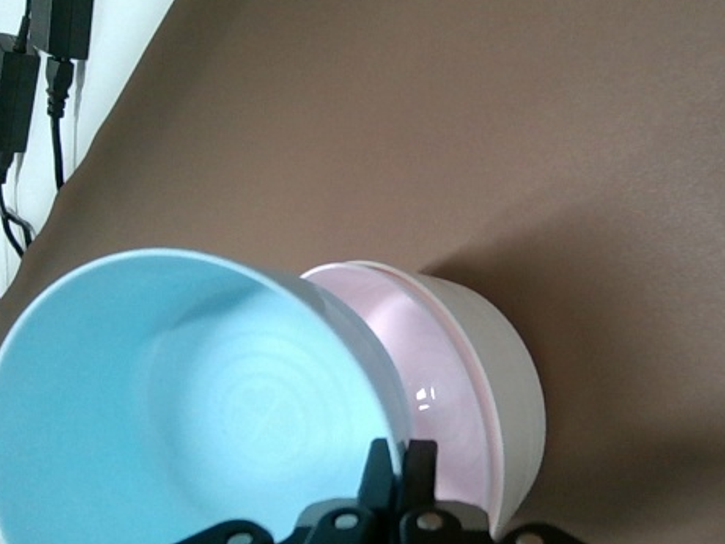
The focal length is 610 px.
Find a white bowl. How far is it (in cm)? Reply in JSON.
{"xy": [519, 382], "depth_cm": 20.9}
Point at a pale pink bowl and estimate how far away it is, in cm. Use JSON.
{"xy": [447, 379], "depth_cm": 19.7}
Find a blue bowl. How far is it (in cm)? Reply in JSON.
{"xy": [176, 411], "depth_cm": 19.6}
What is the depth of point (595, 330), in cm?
21.8
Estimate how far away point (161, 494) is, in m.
0.193
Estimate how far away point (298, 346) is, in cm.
18.8
